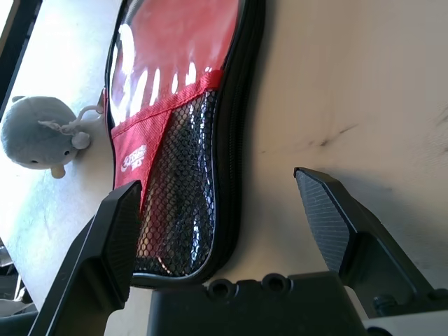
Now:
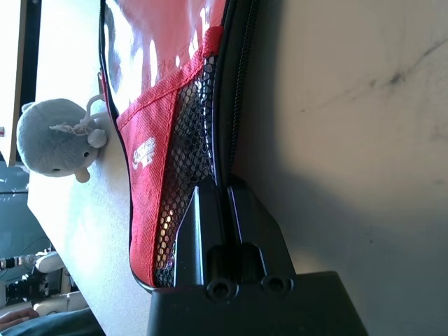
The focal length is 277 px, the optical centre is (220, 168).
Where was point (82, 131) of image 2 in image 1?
[69, 132]
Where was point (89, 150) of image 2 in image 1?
[70, 149]
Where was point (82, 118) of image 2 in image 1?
[72, 121]
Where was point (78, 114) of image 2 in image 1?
[68, 116]
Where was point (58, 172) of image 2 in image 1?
[35, 164]
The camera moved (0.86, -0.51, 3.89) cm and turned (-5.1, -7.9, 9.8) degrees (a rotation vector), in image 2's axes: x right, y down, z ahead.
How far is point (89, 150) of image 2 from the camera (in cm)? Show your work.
In image 1: (70, 149)
Lens distortion: small
With the camera's turn undone = (70, 149) rotated by (5.1, 7.9, -9.8) degrees = (112, 147)
Disparity in x = 112 − 89 = 23 px
Pixels from centre = 112 − 220 = -108 px
Depth = (focal length × move right − pixels from centre × move ahead) ÷ disparity = (277 × 0.86 − (-108) × 3.89) ÷ 23 = (238.22 − (-420.12)) ÷ 23 = 658.34 ÷ 23 = 28.6 cm
